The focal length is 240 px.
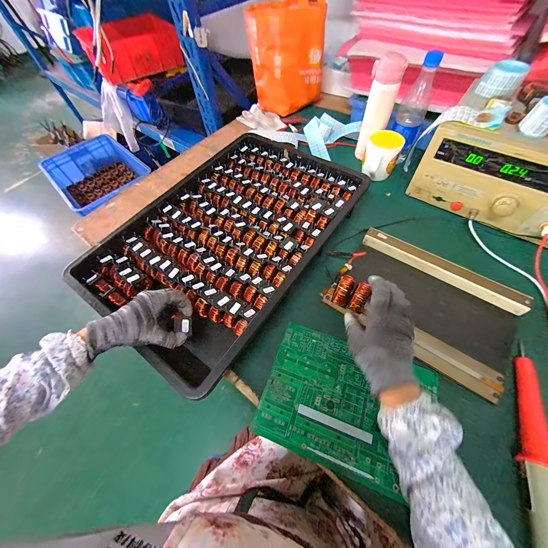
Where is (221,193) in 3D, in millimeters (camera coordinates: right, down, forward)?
(-123, -189, 563)

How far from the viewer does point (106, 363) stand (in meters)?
1.087

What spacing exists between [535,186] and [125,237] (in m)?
0.797

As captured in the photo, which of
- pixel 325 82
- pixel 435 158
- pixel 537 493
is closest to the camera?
pixel 537 493

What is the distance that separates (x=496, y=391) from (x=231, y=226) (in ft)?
1.769

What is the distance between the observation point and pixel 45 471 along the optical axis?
915mm

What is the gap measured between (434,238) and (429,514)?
0.517 metres

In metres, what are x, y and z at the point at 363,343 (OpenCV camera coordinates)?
(0.118, 0.092, 0.318)

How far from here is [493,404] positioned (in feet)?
1.215

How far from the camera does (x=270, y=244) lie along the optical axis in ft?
1.601

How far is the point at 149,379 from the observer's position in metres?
1.059

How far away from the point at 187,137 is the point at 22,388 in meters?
1.210

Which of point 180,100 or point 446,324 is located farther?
point 180,100

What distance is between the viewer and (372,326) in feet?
1.034

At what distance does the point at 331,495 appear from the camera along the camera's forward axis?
0.429 meters

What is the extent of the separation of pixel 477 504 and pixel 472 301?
32.1 centimetres

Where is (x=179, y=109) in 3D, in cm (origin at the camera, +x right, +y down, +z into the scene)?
(-43.2, -75.8, 110.3)

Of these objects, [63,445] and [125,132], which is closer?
[63,445]

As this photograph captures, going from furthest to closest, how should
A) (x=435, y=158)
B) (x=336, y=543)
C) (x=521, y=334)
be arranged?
(x=435, y=158), (x=521, y=334), (x=336, y=543)

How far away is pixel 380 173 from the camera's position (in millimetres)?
615

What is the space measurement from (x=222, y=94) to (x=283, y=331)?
0.893 m

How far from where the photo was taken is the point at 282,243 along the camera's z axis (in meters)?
0.477

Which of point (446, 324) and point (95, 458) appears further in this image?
point (95, 458)
